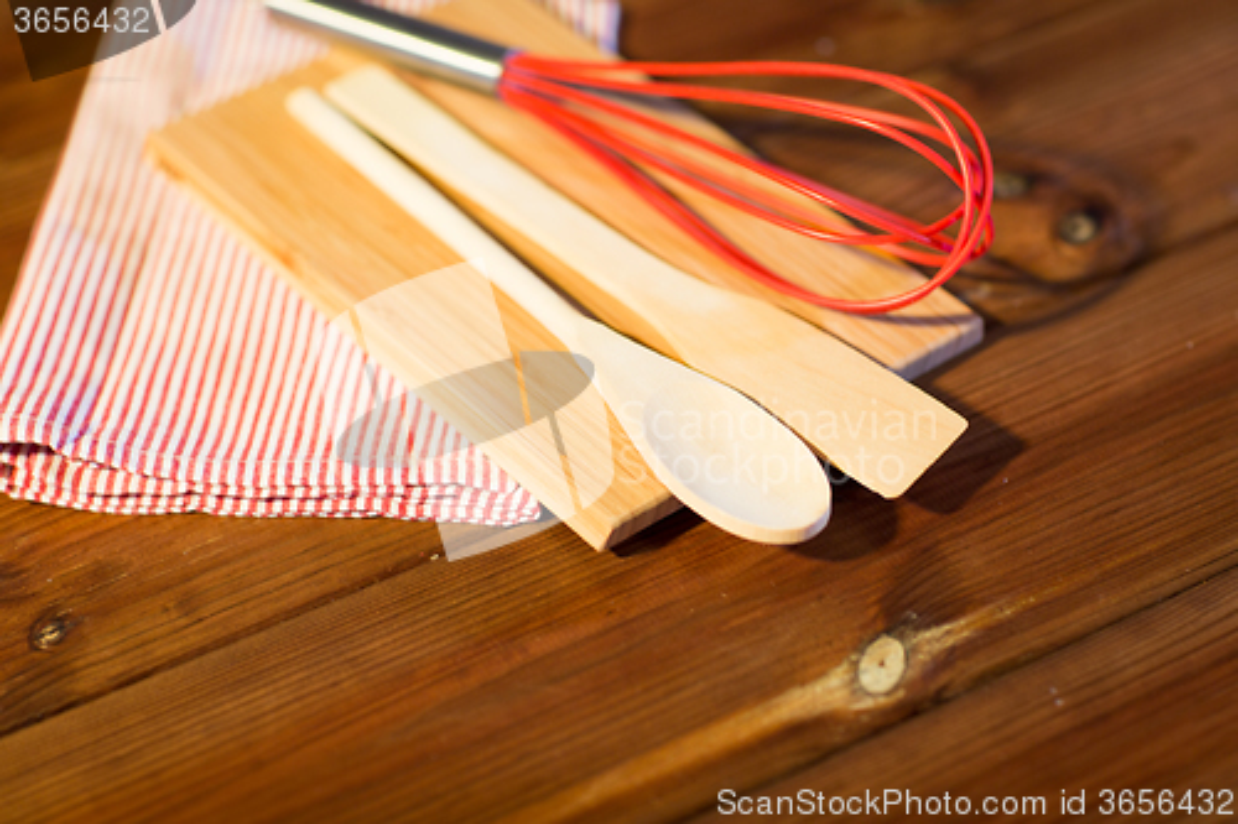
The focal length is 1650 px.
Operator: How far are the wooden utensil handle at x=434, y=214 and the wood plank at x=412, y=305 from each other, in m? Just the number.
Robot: 0.047
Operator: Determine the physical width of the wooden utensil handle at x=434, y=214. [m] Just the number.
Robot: 0.013
